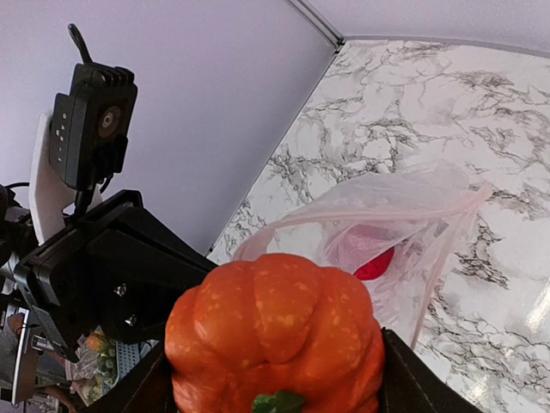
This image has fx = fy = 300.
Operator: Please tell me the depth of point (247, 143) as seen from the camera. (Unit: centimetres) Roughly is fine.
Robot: Approx. 72 cm
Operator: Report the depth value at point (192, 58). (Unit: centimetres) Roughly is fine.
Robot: Approx. 59 cm
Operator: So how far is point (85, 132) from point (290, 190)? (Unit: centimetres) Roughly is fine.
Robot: Approx. 50 cm
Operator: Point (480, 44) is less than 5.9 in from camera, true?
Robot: No
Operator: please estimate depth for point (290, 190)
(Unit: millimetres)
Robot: Approx. 585 mm
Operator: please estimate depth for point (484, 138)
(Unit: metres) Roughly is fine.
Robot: Approx. 0.31 m
